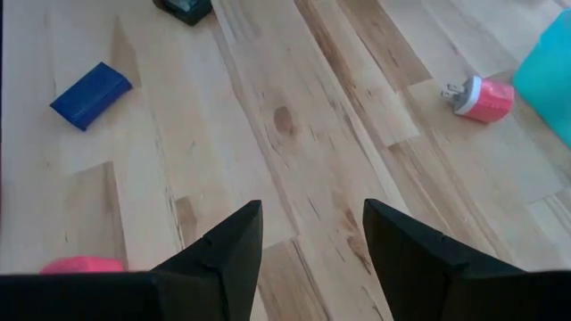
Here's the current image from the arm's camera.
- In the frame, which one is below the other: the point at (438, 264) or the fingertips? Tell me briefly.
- The point at (438, 264) appears below the fingertips in the frame.
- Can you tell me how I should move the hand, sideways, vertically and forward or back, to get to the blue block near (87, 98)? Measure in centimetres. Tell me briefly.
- It's 19.8 cm left, 1.7 cm up and 16.9 cm forward.
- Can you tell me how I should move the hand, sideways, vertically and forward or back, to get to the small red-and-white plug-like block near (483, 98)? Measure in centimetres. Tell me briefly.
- It's 14.9 cm right, 2.0 cm up and 14.6 cm forward.
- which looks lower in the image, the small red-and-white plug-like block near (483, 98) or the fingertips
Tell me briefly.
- In the image, the fingertips appear lower than the small red-and-white plug-like block near (483, 98).
